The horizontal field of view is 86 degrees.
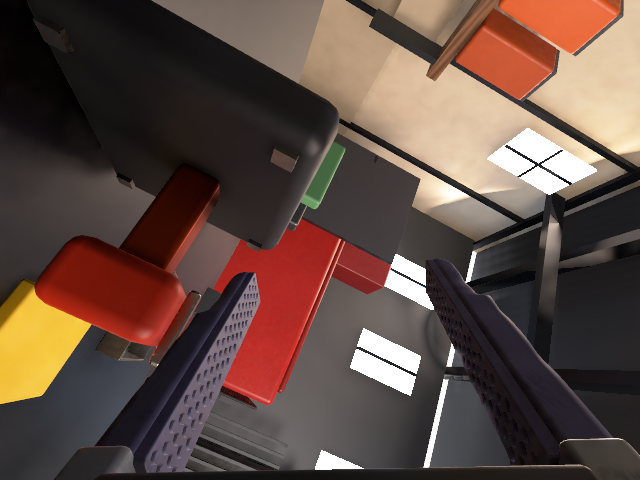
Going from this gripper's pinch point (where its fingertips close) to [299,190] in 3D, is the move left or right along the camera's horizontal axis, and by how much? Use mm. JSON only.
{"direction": "left", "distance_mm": 20}

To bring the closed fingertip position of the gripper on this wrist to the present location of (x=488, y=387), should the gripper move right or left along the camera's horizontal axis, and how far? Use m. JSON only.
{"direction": "right", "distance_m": 0.036}

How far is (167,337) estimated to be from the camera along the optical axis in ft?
0.525

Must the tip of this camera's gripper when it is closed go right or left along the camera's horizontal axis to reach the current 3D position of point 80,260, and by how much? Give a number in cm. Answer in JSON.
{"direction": "left", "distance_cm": 10.7}

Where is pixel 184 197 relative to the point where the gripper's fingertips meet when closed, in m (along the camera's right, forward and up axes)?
(-0.079, 0.010, 0.042)

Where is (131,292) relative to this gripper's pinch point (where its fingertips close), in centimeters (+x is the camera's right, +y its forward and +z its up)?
(-8.7, -2.6, -0.1)

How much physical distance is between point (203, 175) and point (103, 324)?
0.086 meters

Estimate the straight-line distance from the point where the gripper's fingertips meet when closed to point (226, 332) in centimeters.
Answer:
6.3

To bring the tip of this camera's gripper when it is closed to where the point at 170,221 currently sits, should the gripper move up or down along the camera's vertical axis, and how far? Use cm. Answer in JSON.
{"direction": "up", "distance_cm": 2.9}

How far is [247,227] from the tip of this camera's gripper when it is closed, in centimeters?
9.3

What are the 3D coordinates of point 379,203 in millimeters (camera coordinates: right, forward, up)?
(593, 3420, 364)

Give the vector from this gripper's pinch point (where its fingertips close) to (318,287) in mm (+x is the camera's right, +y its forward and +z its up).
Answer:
(-25, 3271, -456)

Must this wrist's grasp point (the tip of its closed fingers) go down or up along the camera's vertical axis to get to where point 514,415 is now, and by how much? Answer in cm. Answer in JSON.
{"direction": "down", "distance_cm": 2.0}

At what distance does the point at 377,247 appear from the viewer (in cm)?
325.1

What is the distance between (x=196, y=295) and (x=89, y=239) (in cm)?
5.2

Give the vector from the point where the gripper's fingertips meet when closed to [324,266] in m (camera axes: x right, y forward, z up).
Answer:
(0.037, 3.356, -0.252)

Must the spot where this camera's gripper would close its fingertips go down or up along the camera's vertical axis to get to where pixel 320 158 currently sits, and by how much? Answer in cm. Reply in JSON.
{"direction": "up", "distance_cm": 5.5}

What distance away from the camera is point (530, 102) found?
3523 mm

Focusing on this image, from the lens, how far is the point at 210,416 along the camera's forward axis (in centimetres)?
402.4

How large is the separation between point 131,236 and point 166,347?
0.055 metres
